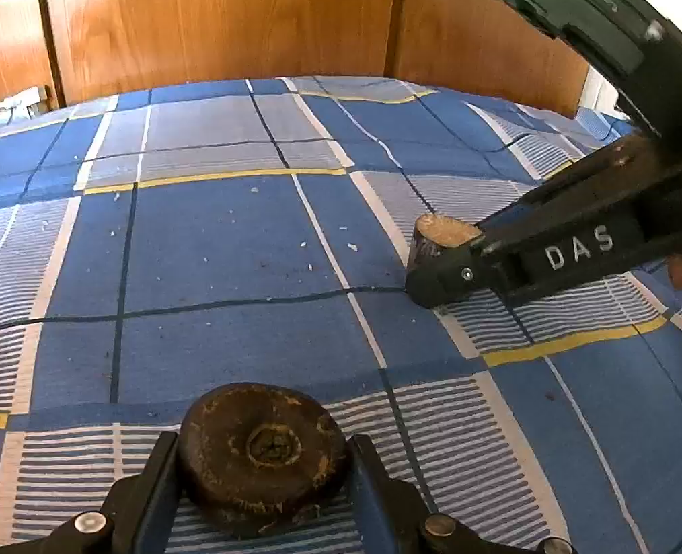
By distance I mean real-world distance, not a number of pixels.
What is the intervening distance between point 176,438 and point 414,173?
0.233 metres

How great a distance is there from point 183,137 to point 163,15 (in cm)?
20.0

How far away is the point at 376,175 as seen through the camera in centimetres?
26.5

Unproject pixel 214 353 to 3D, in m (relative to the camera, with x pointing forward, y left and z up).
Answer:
(0.141, 0.045, -0.027)

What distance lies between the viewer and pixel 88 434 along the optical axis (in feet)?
0.347

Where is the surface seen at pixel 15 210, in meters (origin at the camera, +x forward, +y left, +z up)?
(0.191, 0.191, 0.049)

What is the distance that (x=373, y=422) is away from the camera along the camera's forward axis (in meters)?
0.131

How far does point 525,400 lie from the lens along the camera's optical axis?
147mm

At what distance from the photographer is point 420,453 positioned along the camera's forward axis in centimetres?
12.4

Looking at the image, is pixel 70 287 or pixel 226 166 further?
pixel 226 166

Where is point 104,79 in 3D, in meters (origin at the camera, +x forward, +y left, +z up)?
(0.365, 0.244, 0.230)

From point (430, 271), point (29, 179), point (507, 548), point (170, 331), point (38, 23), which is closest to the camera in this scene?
point (507, 548)

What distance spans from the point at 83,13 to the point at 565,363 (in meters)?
0.500

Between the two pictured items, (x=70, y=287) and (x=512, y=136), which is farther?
(x=512, y=136)

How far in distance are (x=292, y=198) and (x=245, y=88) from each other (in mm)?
207

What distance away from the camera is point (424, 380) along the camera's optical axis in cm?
14.7

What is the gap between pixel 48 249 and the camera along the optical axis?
0.559 feet

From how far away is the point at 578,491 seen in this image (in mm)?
118

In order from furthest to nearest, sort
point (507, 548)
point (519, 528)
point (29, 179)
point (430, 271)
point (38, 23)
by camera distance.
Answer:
point (38, 23)
point (29, 179)
point (430, 271)
point (519, 528)
point (507, 548)

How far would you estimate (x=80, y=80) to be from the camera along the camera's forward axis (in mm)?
353

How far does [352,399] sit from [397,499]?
0.186 feet

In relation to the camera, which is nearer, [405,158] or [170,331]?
[170,331]

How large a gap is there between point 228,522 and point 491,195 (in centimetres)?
26.3
